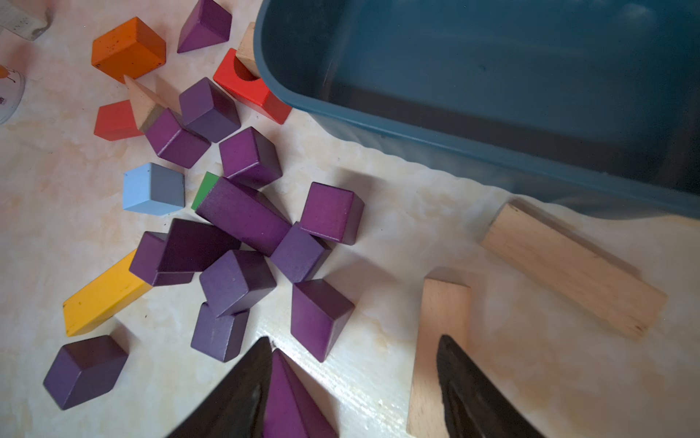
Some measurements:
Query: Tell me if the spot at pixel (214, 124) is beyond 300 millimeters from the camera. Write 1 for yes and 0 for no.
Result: 0
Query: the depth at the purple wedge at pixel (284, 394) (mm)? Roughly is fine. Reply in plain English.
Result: Somewhere near 151 millimeters.
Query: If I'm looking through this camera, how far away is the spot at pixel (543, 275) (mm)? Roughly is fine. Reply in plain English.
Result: Roughly 126 millimeters from the viewpoint.
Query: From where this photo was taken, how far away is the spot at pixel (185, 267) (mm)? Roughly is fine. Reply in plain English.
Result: Maybe 154 millimeters.
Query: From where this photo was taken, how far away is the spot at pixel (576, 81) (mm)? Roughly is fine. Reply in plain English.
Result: Somewhere near 146 millimeters.
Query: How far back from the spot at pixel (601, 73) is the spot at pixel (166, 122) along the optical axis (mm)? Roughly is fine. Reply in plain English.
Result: 54 millimeters.
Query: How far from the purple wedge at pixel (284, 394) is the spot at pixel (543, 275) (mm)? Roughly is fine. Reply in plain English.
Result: Roughly 161 millimeters in a straight line.
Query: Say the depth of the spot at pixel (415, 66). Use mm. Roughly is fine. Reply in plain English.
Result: Around 176 millimeters.
